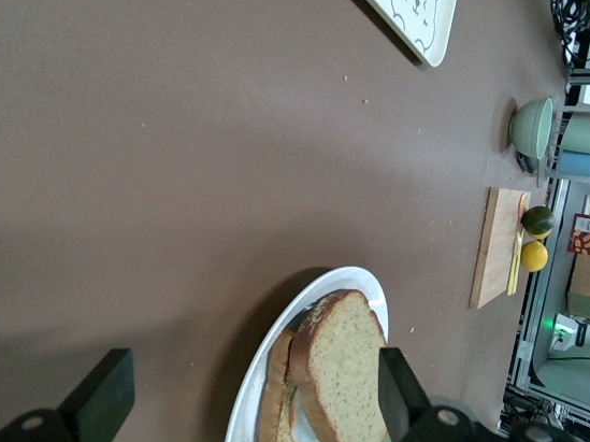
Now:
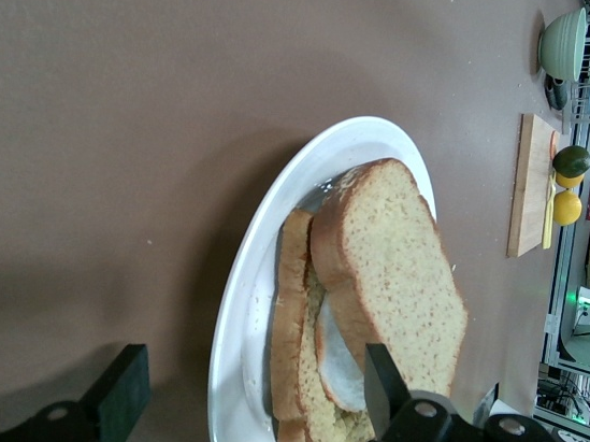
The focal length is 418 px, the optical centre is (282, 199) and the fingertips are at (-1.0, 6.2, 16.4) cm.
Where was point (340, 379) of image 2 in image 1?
[305, 438]
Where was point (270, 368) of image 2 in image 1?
[259, 430]
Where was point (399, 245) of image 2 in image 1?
[349, 353]
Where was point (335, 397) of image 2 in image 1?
out of view
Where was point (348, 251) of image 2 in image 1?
[312, 367]
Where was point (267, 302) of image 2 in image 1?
[259, 387]
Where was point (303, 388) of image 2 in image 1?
out of view
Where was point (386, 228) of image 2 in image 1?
[341, 342]
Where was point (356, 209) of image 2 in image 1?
[320, 337]
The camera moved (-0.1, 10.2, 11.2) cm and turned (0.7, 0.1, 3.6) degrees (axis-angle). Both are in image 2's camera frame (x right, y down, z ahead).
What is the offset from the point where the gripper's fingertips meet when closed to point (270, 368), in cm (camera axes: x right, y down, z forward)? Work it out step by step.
In image 1: (259, 430)
Lens distortion: small
With the camera's turn undone = (259, 430) rotated by (-0.7, -0.1, -3.6) degrees = (273, 438)
Shift in y = 438 - 368 = 70 px
Pixels from centre = 438 - 199 = 239 px
Depth = (focal length * move down - pixels from centre * move ahead) / shift = (418 * 10.2 - 239 * 11.2) / 70 = (4263.6 - 2676.8) / 70 = 1586.8 / 70 = 22.7 cm
Right of the camera = (x - centre x) * depth / focal length = (270 - 282) * 22.7 / 418 = -0.7 cm
Down from the camera = (y - centre y) * depth / focal length = (368 - 199) * 22.7 / 418 = 9.2 cm
From the fingertips = (right, down, depth) - fingertips = (-0.7, 9.2, 22.7) - (-1.0, 6.2, 16.4) = (0.3, 3.0, 6.3) cm
Is that point where the fingertips would close? no
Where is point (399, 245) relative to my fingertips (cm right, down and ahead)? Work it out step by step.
In image 1: (349, 353)
Lens distortion: small
With the camera's turn undone = (349, 353) rotated by (-0.7, -0.1, -3.6) degrees = (358, 354)
Shift in y = 354 - 245 = 109 px
Pixels from centre = 354 - 199 = 155 px
Depth = (focal length * move down - pixels from centre * move ahead) / shift = (418 * 10.2 - 155 * 11.2) / 109 = (4263.6 - 1736) / 109 = 2527.6 / 109 = 23.2 cm
Right of the camera = (x - centre x) * depth / focal length = (399 - 282) * 23.2 / 418 = 6.5 cm
Down from the camera = (y - centre y) * depth / focal length = (245 - 199) * 23.2 / 418 = 2.6 cm
From the fingertips = (right, down, depth) - fingertips = (6.5, 2.6, 23.2) - (-1.0, 6.2, 16.4) = (7.5, -3.6, 6.8) cm
Is that point where the fingertips would close? no
